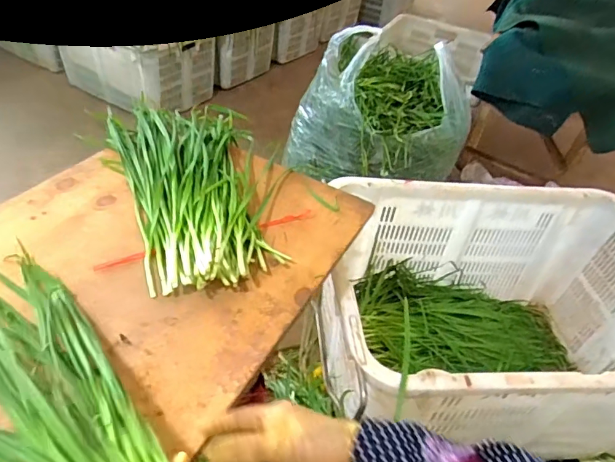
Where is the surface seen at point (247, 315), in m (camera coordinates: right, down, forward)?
(-0.074, 0.104, 0.566)

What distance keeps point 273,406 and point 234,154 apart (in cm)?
53.0

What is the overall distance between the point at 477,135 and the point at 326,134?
0.75 m

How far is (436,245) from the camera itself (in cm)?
105.6

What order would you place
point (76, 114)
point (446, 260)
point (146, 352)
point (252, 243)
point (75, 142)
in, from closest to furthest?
point (146, 352)
point (252, 243)
point (446, 260)
point (75, 142)
point (76, 114)

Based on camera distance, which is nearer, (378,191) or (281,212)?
(281,212)

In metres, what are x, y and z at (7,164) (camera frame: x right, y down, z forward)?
(-1.114, -0.246, 1.705)

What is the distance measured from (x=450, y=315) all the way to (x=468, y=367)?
0.12m

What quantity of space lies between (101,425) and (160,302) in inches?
7.55

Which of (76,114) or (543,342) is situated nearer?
(543,342)

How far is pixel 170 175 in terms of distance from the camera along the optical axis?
69.7 cm

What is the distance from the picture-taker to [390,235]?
101.9 centimetres

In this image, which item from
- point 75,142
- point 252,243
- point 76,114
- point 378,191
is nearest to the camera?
point 252,243

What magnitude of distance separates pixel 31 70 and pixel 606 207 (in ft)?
8.29

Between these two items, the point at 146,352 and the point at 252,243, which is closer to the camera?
the point at 146,352

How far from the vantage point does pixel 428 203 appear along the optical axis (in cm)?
97.2

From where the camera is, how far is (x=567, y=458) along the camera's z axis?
0.94 meters

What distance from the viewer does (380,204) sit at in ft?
3.16

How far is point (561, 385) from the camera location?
2.199ft

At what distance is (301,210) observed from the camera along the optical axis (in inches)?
28.29

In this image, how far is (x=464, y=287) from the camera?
1141 millimetres

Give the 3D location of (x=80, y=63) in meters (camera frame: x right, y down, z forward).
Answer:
(-1.007, -0.742, 2.040)

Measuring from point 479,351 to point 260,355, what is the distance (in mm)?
667
